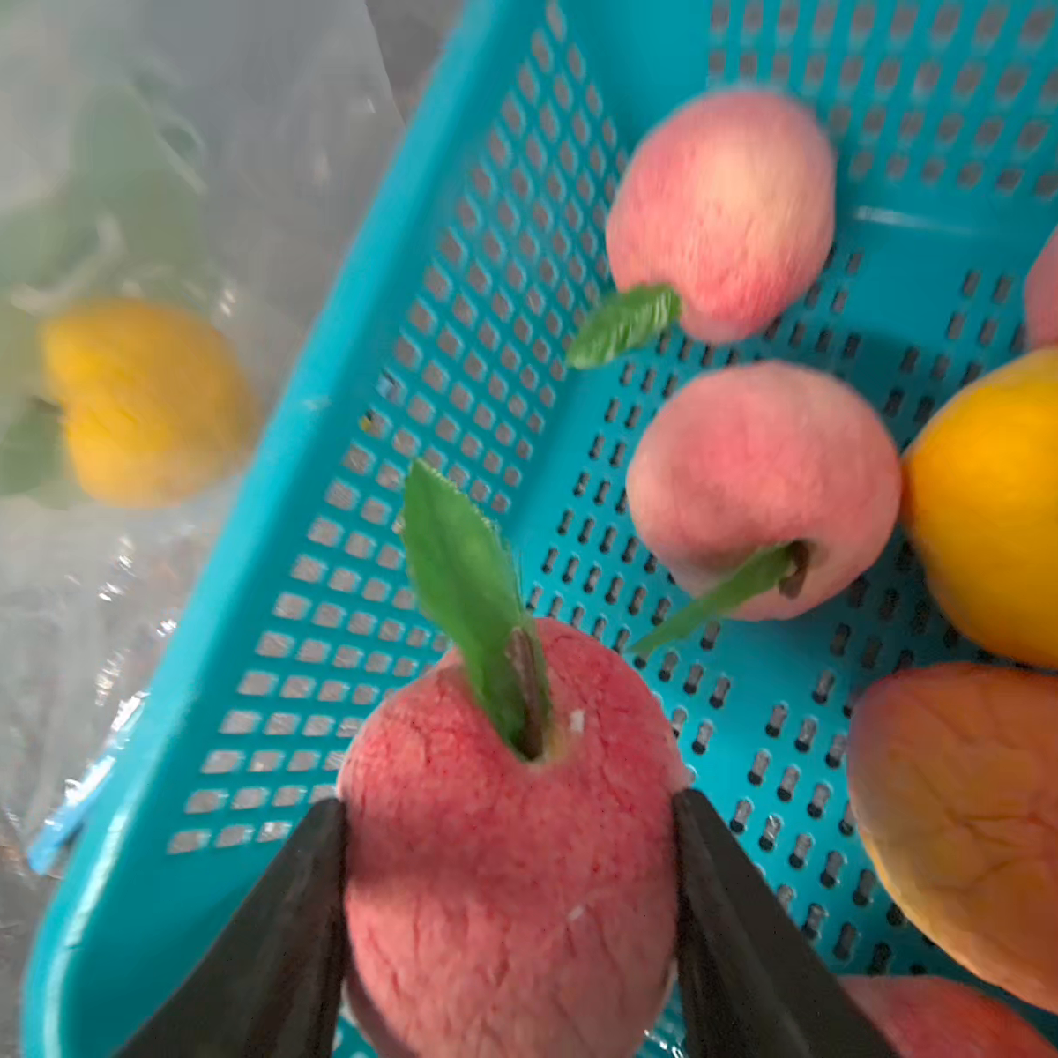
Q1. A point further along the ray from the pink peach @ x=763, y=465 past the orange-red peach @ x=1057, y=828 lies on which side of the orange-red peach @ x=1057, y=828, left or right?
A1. right

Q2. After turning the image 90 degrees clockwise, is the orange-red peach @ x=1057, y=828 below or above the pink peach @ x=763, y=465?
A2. below

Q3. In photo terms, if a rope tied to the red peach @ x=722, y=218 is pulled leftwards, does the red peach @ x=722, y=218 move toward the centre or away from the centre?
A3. toward the centre

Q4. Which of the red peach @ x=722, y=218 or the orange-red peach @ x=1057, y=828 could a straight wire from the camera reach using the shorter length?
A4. the orange-red peach

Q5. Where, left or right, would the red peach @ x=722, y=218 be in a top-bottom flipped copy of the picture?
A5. right

